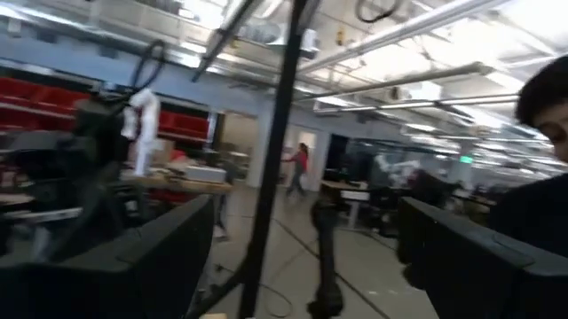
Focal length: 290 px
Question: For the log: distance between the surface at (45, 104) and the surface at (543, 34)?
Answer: About 5.85 metres.

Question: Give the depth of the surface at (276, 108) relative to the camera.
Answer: Close to 0.67 metres.

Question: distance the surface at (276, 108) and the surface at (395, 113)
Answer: The distance is about 5.29 metres.

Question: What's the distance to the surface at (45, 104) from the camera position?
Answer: 3.62 metres, roughly.

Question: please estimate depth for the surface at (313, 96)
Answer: 5.28 metres.

